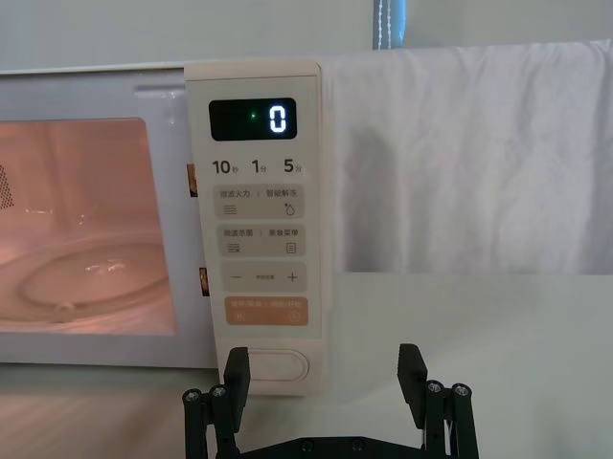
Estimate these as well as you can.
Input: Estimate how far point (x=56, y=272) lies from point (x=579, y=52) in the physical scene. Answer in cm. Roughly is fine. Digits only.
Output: 71
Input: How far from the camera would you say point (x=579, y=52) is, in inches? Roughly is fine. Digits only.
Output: 19
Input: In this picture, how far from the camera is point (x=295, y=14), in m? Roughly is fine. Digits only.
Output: 0.67
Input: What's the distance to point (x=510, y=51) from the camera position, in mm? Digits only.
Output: 499
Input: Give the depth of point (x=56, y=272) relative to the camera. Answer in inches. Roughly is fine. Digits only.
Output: 17
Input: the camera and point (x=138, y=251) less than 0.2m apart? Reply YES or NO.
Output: NO
